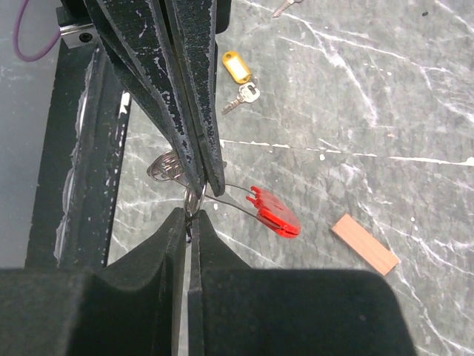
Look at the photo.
**Question:** If you were moving the tan wooden block at (365, 243) instead, would you move it right or left, as the camera sees it, to put it dead centre?
**Answer:** Left

**Question:** If the picture were gradually cropped from its left side, which of the tan wooden block at (365, 243) or the yellow-tagged key at (238, 71) would survive longer?
**Answer:** The tan wooden block

**Question:** After a quarter turn clockwise of the image, which of the yellow-tagged key at (238, 71) or the tan wooden block at (365, 243) lies closer to the left edge?
**Answer:** The tan wooden block

**Question:** If the wrist camera were remounted upside down, on which side of the yellow-tagged key at (238, 71) would the gripper show up in its photos, right or left?
**Answer:** Right

